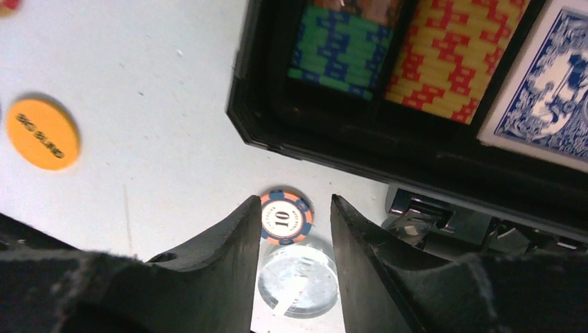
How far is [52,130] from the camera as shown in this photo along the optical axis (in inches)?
7.53

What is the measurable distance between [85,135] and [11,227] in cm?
11.1

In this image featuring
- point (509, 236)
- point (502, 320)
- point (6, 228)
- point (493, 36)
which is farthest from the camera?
point (6, 228)

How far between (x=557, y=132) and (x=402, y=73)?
0.262 ft

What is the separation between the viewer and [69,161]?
198mm

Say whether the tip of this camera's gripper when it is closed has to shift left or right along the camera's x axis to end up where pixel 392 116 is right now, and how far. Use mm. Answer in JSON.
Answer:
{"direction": "right", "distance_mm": 45}

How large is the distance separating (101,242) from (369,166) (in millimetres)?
210

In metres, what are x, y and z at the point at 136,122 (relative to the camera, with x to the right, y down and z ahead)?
(-0.100, -0.028, 0.185)

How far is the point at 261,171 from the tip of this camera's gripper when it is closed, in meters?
0.047

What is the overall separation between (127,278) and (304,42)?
107 mm

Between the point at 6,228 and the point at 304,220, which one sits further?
the point at 6,228

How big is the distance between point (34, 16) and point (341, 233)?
20.8 centimetres

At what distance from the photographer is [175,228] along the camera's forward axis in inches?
8.31

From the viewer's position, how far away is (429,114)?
0.444 feet

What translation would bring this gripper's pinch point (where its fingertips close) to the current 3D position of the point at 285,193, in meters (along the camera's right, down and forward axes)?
(-0.007, -0.001, 0.041)

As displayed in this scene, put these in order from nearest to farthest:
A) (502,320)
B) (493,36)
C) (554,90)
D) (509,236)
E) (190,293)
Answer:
(502,320) → (190,293) → (493,36) → (554,90) → (509,236)

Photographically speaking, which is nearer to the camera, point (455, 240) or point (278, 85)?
point (278, 85)

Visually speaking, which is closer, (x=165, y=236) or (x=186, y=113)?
(x=186, y=113)

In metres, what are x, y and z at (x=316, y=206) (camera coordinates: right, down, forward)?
(0.013, 0.025, 0.193)

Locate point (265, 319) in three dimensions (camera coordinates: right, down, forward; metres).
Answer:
(-0.024, 0.119, 0.233)

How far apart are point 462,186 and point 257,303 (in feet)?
0.563

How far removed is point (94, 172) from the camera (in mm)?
202

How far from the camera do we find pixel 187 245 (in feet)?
0.283

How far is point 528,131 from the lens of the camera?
13.6 cm

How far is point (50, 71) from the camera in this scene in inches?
7.07

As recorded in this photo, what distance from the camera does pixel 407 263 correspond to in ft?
0.220

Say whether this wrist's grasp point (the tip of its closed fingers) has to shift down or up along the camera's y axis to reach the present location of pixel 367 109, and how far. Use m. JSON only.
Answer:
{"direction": "up", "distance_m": 0.044}
